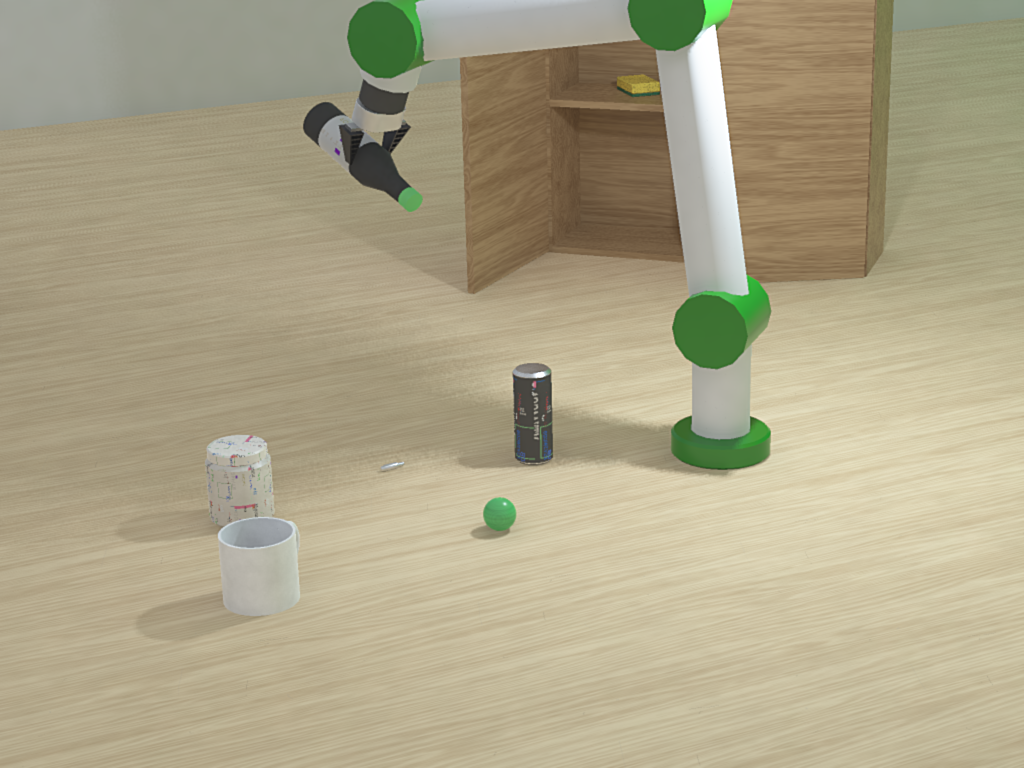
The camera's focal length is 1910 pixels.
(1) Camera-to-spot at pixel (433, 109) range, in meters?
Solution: 4.92
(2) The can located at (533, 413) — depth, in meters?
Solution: 2.60
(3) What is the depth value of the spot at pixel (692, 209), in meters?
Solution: 2.52
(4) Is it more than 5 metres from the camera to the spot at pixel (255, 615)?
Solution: no
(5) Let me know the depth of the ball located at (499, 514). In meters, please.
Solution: 2.40
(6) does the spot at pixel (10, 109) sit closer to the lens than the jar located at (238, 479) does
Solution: no
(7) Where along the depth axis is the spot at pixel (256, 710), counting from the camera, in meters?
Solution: 2.01
